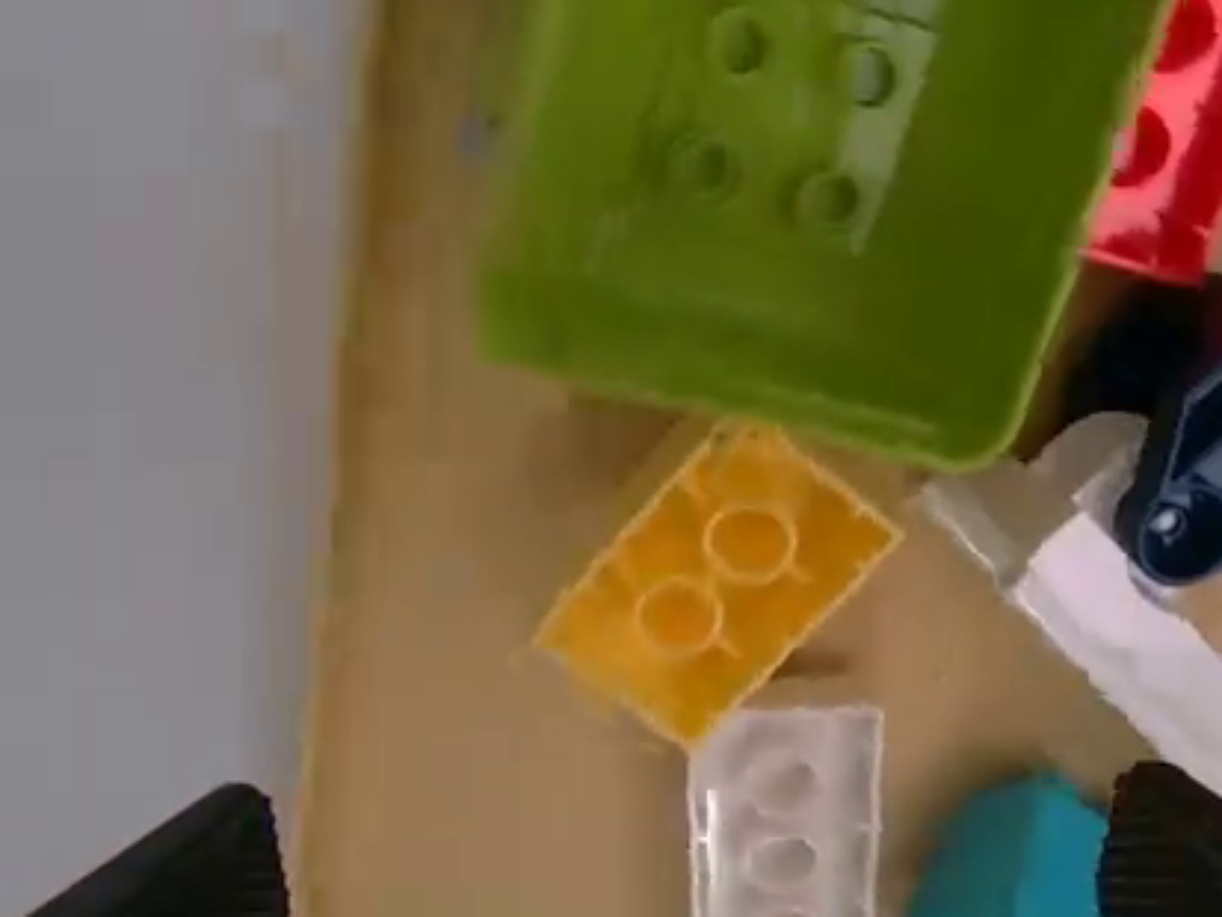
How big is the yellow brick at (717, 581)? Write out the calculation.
Actual size ≈ 4.7 cm
Opposite edges: (608, 701), (822, 467)
Size in the image = √((822 − 608)² + (701 − 467)²) = 317 px
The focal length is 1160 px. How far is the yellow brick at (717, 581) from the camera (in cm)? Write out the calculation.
Distance = focal length × actual size / size in the image = 1160 × 4.7 / 317 = 17.2 cm
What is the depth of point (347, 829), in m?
0.21
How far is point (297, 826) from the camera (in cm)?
21.4
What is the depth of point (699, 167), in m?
0.15
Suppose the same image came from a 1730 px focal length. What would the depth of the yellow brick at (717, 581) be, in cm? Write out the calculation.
Distance = focal length × actual size / size in the image = 1730 × 4.7 / 317 = 25.6 cm
